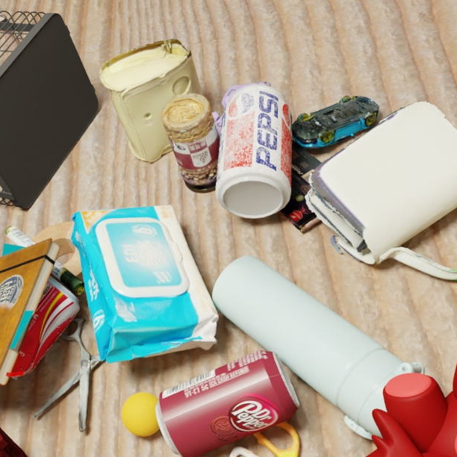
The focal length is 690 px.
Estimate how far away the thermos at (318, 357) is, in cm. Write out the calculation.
Edges: (211, 293), (386, 408)
Actual size across the line of sight ~ 18.7 cm
Size in the image = sqrt((386 - 211)**2 + (408 - 293)**2) = 209 px
Depth = focal length * actual size / size in the image = 690 * 18.7 / 209 = 61.7 cm
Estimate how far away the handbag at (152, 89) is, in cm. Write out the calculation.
Edges: (125, 52), (169, 151)
Actual size across the line of sight ~ 13.4 cm
Size in the image = sqrt((169 - 125)**2 + (151 - 52)**2) = 108 px
Depth = focal length * actual size / size in the image = 690 * 13.4 / 108 = 85.6 cm
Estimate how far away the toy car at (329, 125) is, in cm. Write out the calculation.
Edges: (293, 139), (378, 105)
Actual size across the line of sight ~ 10.5 cm
Size in the image = sqrt((378 - 293)**2 + (139 - 105)**2) = 92 px
Depth = focal length * actual size / size in the image = 690 * 10.5 / 92 = 78.8 cm
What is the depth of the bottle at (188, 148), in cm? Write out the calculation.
Edges: (181, 95), (208, 191)
Actual size across the line of sight ~ 11.5 cm
Size in the image = sqrt((208 - 181)**2 + (191 - 95)**2) = 100 px
Depth = focal length * actual size / size in the image = 690 * 11.5 / 100 = 79.3 cm
